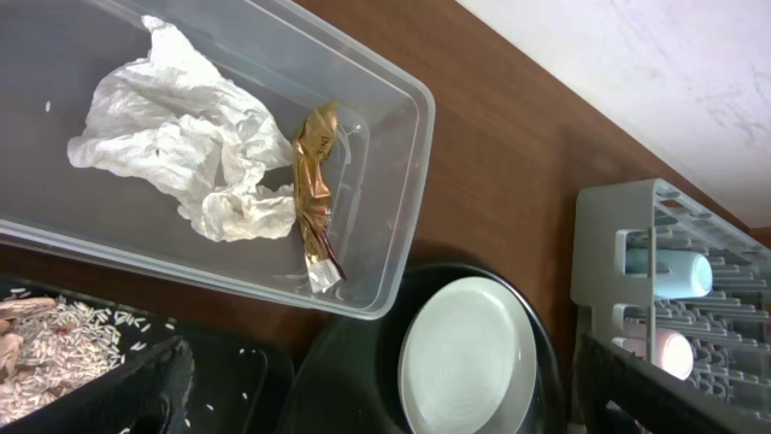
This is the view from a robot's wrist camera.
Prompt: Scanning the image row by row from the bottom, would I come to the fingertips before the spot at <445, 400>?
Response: No.

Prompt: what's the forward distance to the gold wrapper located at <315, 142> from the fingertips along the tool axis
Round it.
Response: 10 inches forward.

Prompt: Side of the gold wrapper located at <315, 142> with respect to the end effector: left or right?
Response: Should be left.

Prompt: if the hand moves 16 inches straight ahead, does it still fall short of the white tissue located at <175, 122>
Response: No

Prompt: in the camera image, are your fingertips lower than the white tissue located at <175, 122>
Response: Yes.

